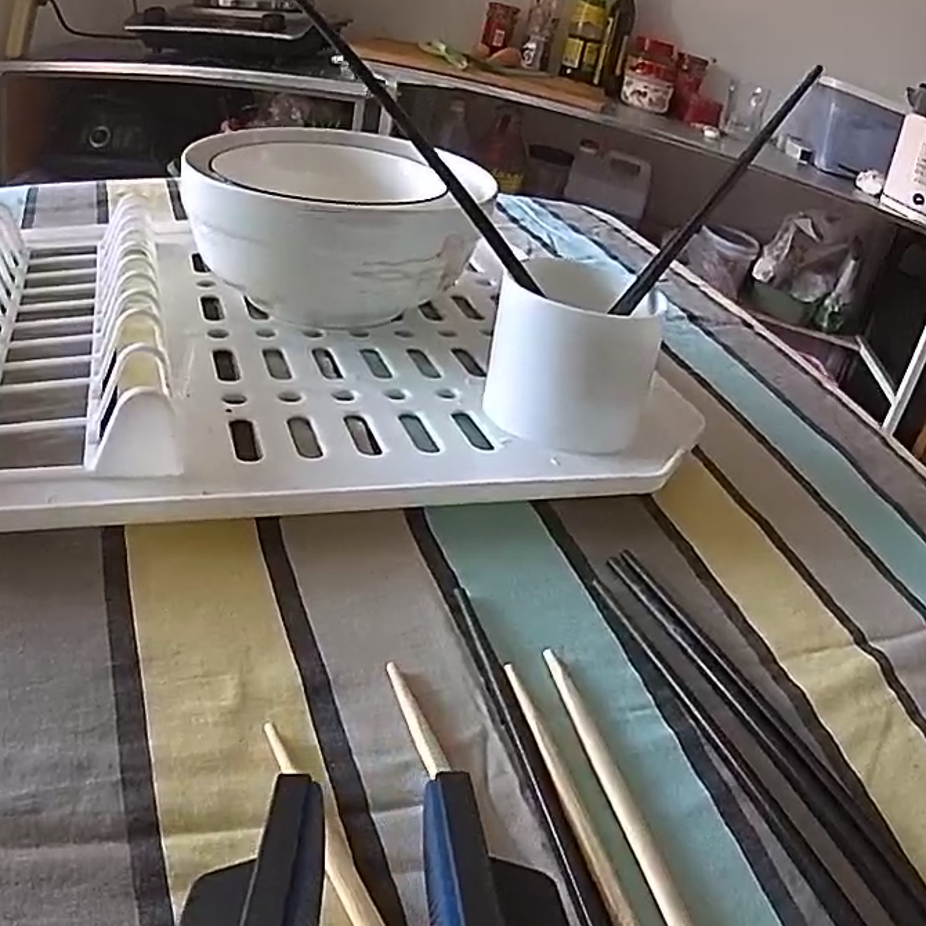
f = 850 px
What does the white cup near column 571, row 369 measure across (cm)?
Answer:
6.5 centimeters.
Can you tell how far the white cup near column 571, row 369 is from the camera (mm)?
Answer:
310 millimeters.
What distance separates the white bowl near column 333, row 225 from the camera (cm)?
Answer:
33.6 centimeters.
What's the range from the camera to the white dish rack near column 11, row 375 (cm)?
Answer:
33.6 centimeters.
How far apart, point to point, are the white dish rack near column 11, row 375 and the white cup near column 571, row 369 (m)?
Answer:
0.233 meters.
